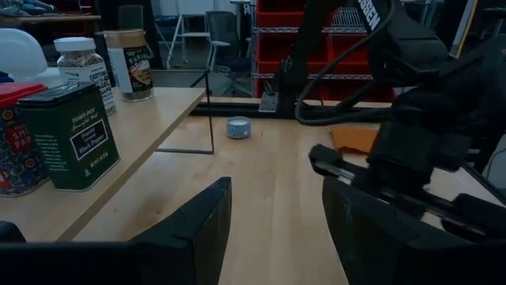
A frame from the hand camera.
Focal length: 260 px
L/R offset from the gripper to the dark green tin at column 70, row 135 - 15.9 centimeters to the left
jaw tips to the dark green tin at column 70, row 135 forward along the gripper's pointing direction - 9.8 centimeters
